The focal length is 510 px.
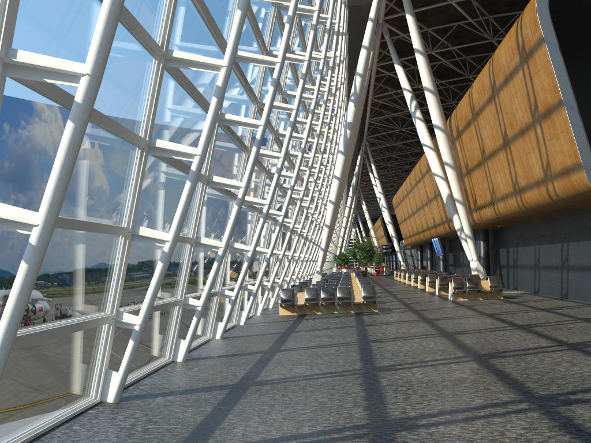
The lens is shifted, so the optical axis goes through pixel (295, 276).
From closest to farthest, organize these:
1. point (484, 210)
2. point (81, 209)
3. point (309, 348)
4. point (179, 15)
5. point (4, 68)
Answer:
point (4, 68) < point (81, 209) < point (179, 15) < point (309, 348) < point (484, 210)

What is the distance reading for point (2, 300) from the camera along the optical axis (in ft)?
14.4

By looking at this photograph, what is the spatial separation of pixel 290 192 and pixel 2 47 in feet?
35.5

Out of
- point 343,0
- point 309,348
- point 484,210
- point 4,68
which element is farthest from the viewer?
point 484,210

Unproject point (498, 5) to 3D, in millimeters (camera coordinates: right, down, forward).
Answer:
(13046, -17452, 32721)

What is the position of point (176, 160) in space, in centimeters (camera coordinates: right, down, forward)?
(-174, -170, 744)

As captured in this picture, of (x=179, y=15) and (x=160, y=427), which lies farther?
(x=179, y=15)

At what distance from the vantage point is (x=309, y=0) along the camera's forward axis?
15.6 meters

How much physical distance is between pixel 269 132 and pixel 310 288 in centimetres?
547

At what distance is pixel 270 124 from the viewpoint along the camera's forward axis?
530 inches

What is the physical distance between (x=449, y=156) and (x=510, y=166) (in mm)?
5879

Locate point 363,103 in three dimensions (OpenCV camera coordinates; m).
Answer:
(3.57, -9.13, 26.81)

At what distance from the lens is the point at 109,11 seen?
3.57 metres

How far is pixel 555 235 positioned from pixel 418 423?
16327 millimetres

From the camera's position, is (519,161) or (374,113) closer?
(519,161)

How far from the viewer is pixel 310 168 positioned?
16912mm

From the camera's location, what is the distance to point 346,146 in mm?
22948

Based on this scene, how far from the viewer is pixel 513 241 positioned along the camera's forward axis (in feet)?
77.3

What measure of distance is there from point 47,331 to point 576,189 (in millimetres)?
12909

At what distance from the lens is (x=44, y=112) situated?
441 cm

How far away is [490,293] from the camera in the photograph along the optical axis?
63.7ft

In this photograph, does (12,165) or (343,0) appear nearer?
(12,165)

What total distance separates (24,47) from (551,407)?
19.7ft
